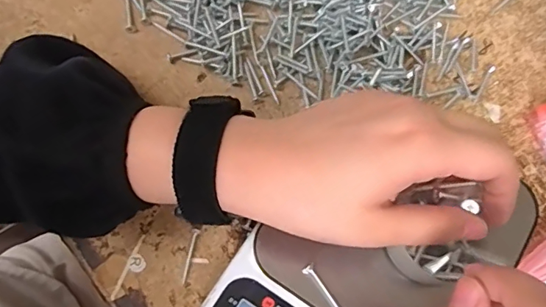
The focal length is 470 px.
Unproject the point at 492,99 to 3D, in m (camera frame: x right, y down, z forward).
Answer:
(0.166, -0.040, 0.359)

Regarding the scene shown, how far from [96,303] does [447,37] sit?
1.195 ft

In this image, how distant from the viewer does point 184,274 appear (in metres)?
0.29

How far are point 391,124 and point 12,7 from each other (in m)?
0.29

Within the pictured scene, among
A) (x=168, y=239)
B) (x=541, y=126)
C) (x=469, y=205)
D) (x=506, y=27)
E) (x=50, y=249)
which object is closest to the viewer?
(x=469, y=205)

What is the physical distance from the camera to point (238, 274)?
0.28 m

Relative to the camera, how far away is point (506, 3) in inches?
15.35

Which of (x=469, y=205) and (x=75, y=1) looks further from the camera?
(x=75, y=1)

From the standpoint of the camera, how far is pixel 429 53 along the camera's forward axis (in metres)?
0.36

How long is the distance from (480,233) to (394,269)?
6.7cm

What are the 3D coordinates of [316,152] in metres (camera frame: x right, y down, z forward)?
(0.019, 0.000, 0.211)

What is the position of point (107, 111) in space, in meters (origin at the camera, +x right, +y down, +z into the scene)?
(-0.078, -0.020, 0.225)

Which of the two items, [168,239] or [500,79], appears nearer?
[168,239]

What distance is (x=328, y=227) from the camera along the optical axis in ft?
0.70

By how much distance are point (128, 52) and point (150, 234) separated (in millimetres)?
132

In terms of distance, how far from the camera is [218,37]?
13.46 inches

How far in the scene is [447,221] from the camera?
0.22 m

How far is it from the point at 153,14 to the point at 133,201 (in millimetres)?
168

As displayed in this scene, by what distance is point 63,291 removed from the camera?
0.41 meters

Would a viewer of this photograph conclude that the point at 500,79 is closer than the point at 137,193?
No

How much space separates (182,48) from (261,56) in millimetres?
57

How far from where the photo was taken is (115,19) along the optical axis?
34.6 cm

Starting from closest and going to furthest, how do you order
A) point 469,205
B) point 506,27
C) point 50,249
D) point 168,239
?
point 469,205, point 168,239, point 506,27, point 50,249
